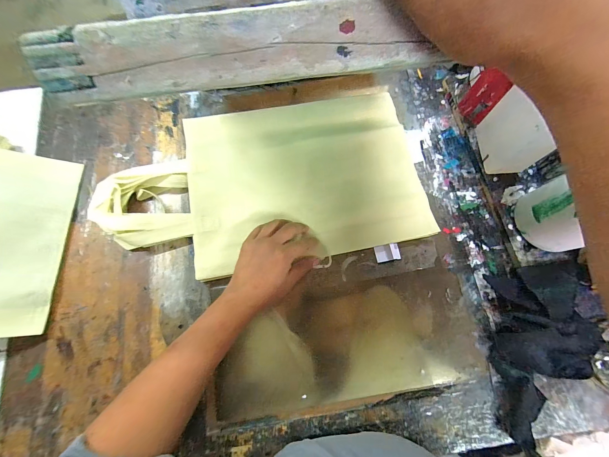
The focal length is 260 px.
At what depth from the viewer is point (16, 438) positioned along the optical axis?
37.2 centimetres

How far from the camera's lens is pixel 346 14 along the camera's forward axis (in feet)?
0.465

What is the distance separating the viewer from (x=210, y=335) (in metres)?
0.317

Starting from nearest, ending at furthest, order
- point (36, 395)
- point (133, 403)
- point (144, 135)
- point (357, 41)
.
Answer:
1. point (357, 41)
2. point (133, 403)
3. point (36, 395)
4. point (144, 135)

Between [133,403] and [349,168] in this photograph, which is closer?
[133,403]

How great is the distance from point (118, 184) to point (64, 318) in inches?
8.99

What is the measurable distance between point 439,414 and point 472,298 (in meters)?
0.175

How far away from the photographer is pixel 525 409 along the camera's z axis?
360mm

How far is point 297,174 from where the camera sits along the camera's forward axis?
48.1 centimetres

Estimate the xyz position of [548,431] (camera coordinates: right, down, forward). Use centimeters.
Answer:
(34.0, 28.3, 36.5)

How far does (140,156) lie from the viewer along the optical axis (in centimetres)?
50.3

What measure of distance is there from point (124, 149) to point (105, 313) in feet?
0.995

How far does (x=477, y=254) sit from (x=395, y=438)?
299 millimetres

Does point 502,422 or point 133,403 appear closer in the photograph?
point 133,403

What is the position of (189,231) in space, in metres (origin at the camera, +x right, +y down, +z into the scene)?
(-0.188, 0.005, 0.428)

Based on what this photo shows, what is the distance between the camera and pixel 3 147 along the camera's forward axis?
19.21 inches

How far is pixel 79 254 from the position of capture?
0.446 meters

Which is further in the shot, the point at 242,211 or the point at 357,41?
the point at 242,211

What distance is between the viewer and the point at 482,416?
1.212ft

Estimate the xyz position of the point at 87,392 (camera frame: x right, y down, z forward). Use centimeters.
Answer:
(-32.2, 24.3, 38.8)

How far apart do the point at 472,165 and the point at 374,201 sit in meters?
0.193

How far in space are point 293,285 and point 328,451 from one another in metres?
0.200

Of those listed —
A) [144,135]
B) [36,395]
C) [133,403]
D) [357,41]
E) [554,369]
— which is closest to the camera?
[357,41]
